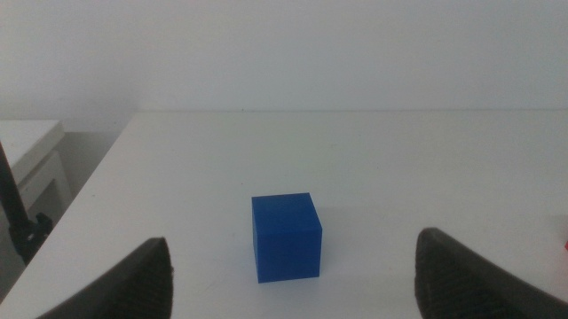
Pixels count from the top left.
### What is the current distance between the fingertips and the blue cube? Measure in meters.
0.193 meters.

